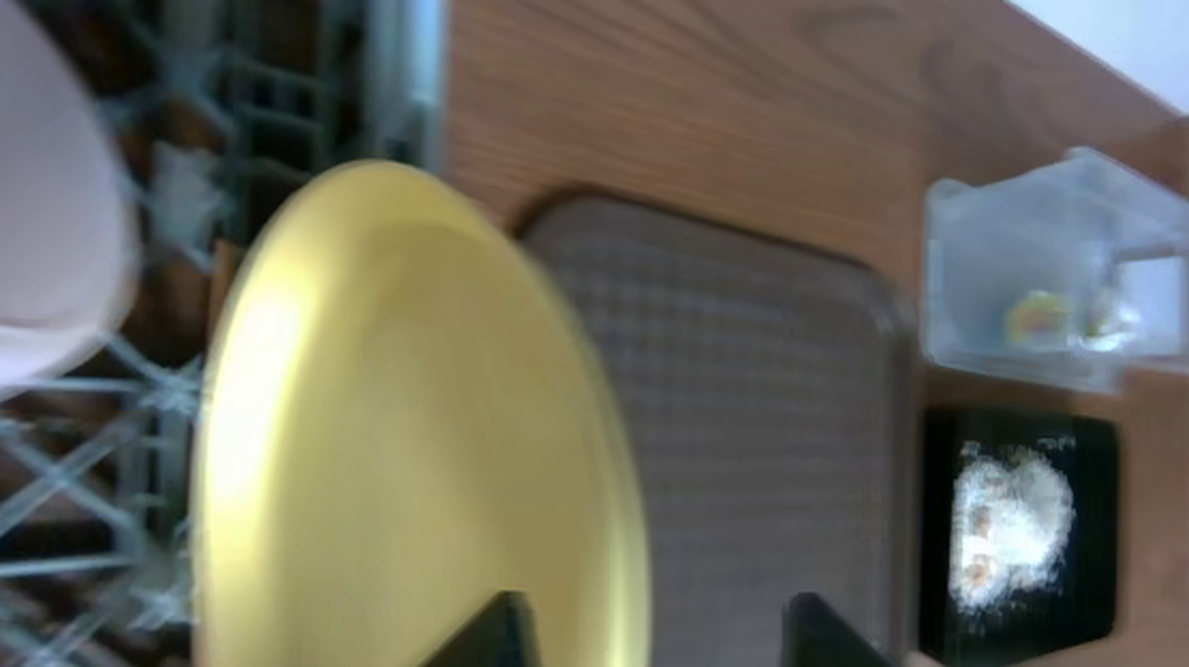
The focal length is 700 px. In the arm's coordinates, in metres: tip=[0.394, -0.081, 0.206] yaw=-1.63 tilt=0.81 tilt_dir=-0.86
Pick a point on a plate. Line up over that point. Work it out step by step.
Plate: at (385, 447)
Going straight down, the gripper lands at: (372, 525)
Gap right in the picture ≈ 0.003 m
Gap up in the picture ≈ 0.022 m
Picture right, in the arm's axes = (cos(yaw), sin(yaw)) = (cos(-1.63), sin(-1.63)) = (-0.059, -0.998)
Picture up, in the arm's axes = (-sin(yaw), cos(yaw)) = (0.998, -0.059)
Move = gap right × picture right + gap up × picture up = 0.003 × (-0.059, -0.998) + 0.022 × (0.998, -0.059) = (0.022, -0.004) m
New position = tip + move = (0.394, -0.081) + (0.022, -0.004) = (0.416, -0.085) m
Length of the move = √(0.022² + (-0.004)²) = 0.022 m
Already lined up (within 0.02 m)? 0.022 ≥ 0.02, so no
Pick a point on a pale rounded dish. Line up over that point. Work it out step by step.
Pale rounded dish: at (26, 214)
Going straight down, the gripper lands at: (372, 525)
Gap right in the picture ≈ -0.079 m
Gap up in the picture ≈ 0.074 m
Picture right, in the arm's axes = (cos(yaw), sin(yaw)) = (cos(-1.63), sin(-1.63)) = (-0.059, -0.998)
Picture up, in the arm's axes = (-sin(yaw), cos(yaw)) = (0.998, -0.059)
Move = gap right × picture right + gap up × picture up = -0.079 × (-0.059, -0.998) + 0.074 × (0.998, -0.059) = (0.079, 0.074) m
New position = tip + move = (0.394, -0.081) + (0.079, 0.074) = (0.473, -0.007) m
Length of the move = √(0.079² + 0.074²) = 0.108 m
Already lined up (within 0.02 m)? 0.108 ≥ 0.02, so no
